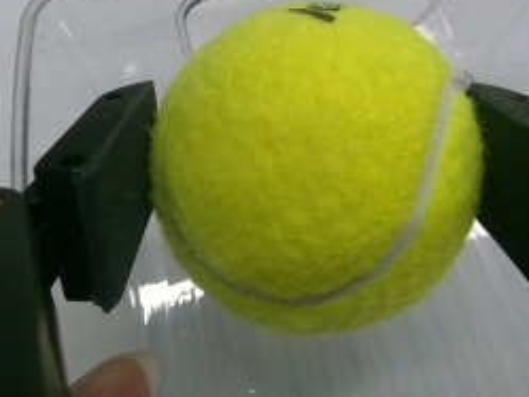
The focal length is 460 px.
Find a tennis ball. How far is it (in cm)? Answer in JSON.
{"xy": [315, 139], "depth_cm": 6.0}
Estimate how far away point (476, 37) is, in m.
0.206
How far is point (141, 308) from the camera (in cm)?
15.3
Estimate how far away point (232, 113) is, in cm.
6.3
